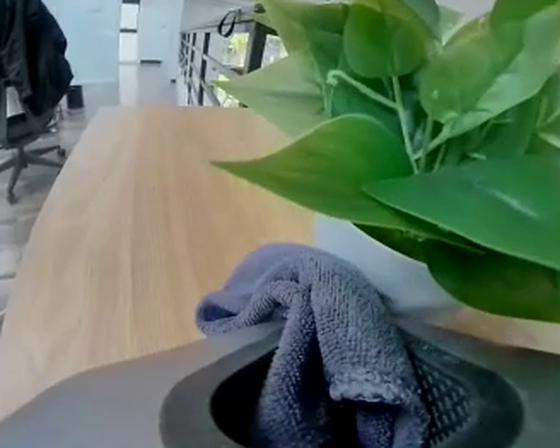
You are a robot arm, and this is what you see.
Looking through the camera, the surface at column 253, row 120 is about 0.563m away.
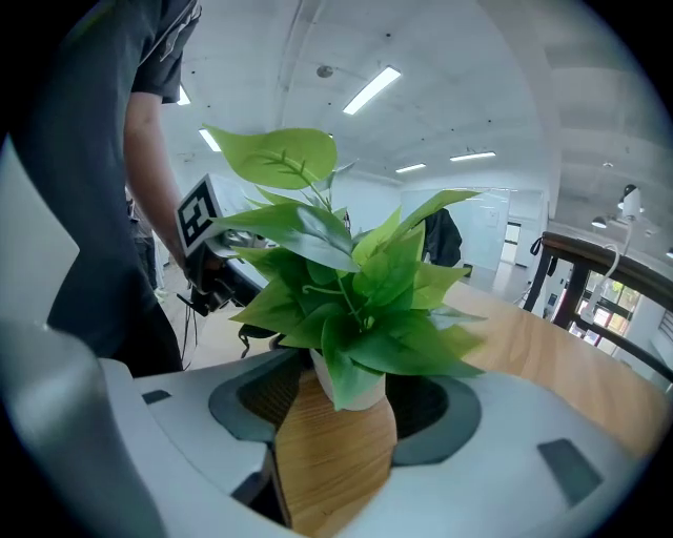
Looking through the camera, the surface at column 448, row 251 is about 1.466m away.
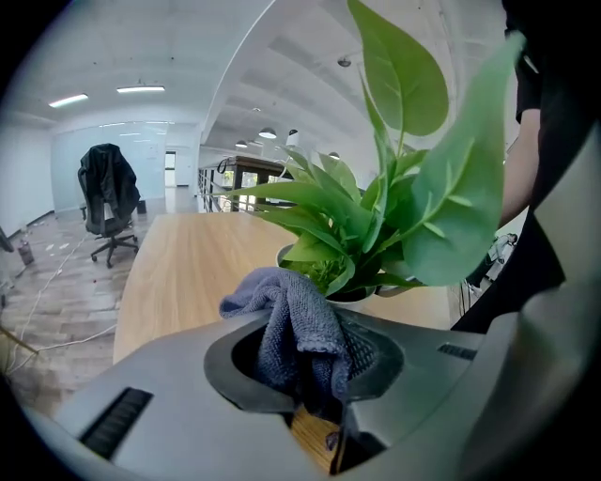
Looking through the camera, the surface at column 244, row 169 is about 0.669m away.
